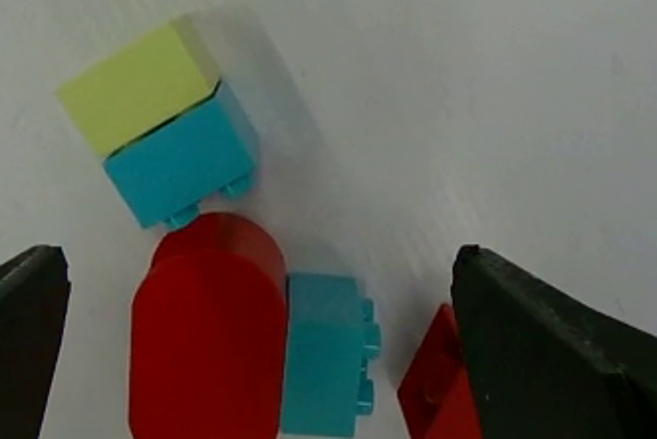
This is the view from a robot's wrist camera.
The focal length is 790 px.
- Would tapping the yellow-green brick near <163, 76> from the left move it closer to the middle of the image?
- Yes.
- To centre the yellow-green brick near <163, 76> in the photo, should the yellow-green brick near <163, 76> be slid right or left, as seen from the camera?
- Right.
